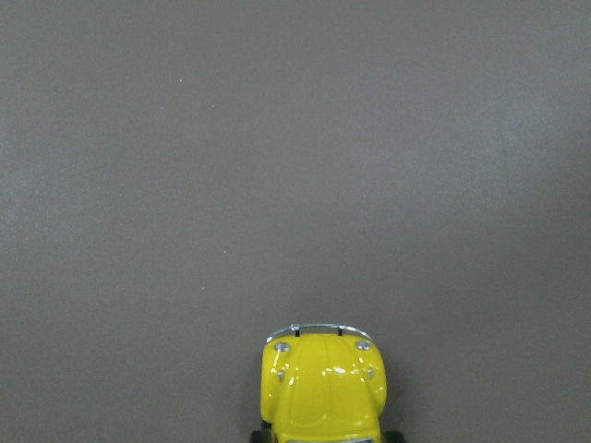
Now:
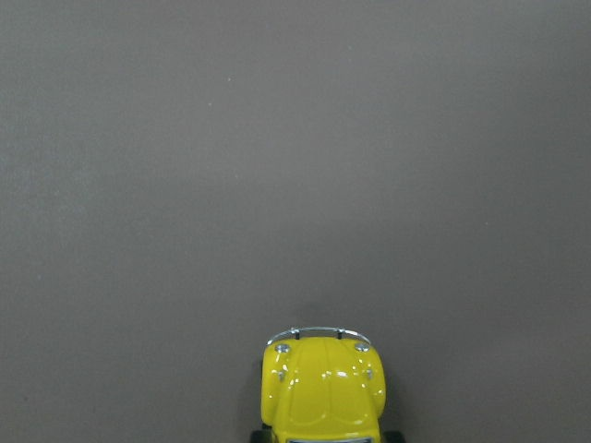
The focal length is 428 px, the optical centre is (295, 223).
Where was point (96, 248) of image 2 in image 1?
out of view
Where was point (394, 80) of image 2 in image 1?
[412, 217]
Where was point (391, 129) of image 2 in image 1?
[410, 283]
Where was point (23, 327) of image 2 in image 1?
out of view
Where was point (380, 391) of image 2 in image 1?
moved
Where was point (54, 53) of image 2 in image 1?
[12, 212]
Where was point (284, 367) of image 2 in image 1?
moved
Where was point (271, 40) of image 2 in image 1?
[268, 174]
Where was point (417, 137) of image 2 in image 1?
[442, 292]
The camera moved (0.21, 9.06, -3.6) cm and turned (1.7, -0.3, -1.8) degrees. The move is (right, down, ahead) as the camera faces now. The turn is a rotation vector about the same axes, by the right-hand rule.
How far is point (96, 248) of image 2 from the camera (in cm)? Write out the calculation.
In image 1: out of view, so can't triangulate
Depth by eye ≈ 20.2 cm
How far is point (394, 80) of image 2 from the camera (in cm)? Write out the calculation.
In image 1: (412, 217)
Lens distortion: small
With the camera's turn undone = (412, 217) rotated by (-1.7, 0.3, 1.8) degrees = (414, 233)
Shift in y = 233 - 80 = 153 px
Pixels from centre = 233 - 223 = 10 px
Depth = (focal length × move down - pixels from centre × move ahead) / shift = (428 × 9.06 - 10 × (-3.6)) / 153 = (3877.68 - (-36)) / 153 = 3913.68 / 153 = 25.6 cm
